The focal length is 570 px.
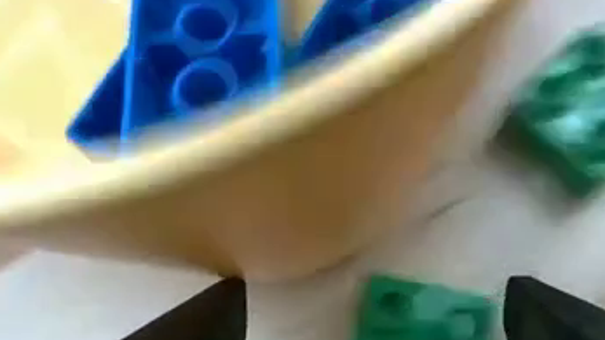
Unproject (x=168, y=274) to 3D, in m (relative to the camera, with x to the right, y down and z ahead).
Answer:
(-0.036, 0.029, 0.152)

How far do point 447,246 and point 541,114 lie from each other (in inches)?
1.63

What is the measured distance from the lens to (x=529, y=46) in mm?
165

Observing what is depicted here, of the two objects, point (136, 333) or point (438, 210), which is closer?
point (136, 333)

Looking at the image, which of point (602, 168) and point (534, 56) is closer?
point (602, 168)

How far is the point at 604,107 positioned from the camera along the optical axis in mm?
139

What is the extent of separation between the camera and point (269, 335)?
14.4 centimetres

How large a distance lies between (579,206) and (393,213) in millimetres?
49

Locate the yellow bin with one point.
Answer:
(107, 189)

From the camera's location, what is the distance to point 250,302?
0.148 metres

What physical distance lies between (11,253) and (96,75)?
0.188ft

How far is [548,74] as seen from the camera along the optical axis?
0.145 metres

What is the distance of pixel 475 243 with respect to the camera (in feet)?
0.480

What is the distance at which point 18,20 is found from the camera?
187mm

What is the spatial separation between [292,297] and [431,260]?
0.038 m

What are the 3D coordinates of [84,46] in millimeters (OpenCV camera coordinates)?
(-67, -38, 178)

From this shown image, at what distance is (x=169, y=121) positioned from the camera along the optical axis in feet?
0.412

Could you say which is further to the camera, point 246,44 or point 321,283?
point 321,283
